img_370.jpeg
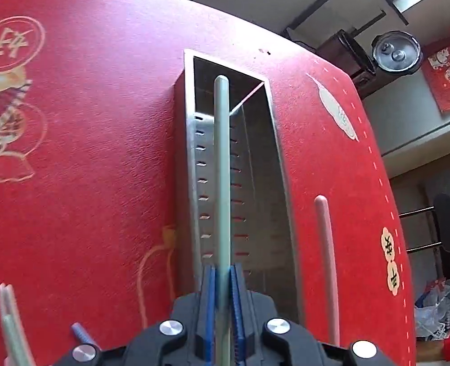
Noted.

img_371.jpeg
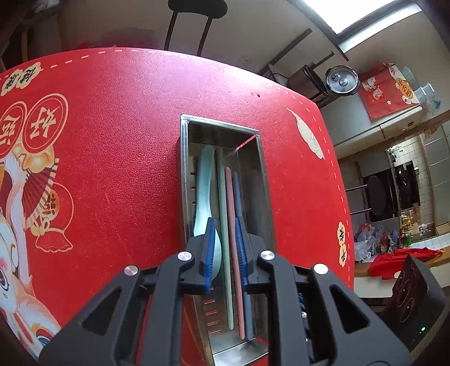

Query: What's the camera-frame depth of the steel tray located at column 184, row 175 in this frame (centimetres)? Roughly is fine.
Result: about 14 cm
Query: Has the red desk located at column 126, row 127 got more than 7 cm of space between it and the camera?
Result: yes
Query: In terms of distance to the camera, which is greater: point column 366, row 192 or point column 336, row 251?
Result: point column 366, row 192
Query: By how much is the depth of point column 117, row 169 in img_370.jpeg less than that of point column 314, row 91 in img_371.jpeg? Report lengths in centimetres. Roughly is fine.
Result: 69 cm
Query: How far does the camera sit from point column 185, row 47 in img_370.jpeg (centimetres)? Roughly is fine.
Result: about 29 cm
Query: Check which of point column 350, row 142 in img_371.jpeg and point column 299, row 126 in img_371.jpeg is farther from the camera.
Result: point column 350, row 142 in img_371.jpeg
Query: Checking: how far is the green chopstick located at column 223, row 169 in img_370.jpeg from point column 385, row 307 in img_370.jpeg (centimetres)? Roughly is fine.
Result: about 38 cm
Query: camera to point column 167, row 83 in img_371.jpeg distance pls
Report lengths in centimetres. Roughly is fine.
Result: about 20 cm
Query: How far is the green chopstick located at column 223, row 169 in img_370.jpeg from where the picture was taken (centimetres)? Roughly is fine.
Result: about 13 cm
